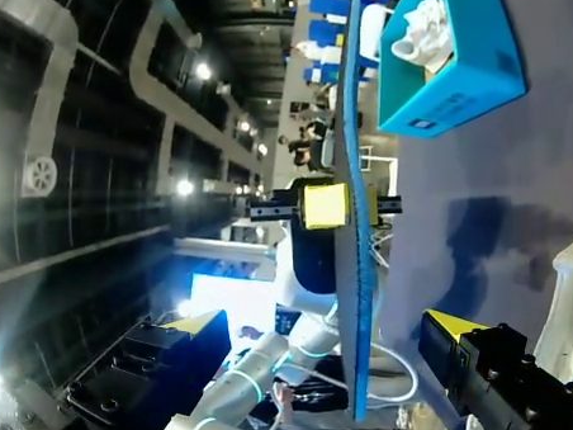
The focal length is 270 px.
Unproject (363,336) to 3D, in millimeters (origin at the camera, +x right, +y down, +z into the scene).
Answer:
(28, 46, 91)

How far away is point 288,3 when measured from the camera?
471.5 centimetres

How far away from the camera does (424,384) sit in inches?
19.14

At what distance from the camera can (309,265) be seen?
25.1cm

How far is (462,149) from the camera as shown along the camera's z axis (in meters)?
0.449

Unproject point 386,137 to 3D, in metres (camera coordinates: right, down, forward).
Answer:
(1.293, -1.035, 3.251)

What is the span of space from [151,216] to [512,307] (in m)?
5.876

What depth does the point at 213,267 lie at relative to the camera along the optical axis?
19.512ft

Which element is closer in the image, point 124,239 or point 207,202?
point 124,239

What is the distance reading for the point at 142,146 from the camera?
4689mm

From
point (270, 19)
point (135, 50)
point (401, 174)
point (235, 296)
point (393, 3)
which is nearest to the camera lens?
point (401, 174)

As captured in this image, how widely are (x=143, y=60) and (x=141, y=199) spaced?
2795 millimetres

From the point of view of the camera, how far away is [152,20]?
12.572 feet

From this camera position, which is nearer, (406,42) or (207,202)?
(406,42)

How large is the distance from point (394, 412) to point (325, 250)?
8.375 feet

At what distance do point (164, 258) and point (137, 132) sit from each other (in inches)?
108.33

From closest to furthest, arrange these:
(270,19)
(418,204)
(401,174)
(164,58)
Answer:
(418,204) → (401,174) → (164,58) → (270,19)

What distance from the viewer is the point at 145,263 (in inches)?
199.17

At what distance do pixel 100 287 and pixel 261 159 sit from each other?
4.874 metres

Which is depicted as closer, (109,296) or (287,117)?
(109,296)

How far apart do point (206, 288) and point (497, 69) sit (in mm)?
1991

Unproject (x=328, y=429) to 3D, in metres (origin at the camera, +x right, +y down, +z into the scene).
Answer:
(0.313, 2.030, 1.906)

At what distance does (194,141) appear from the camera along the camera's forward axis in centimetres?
614.5
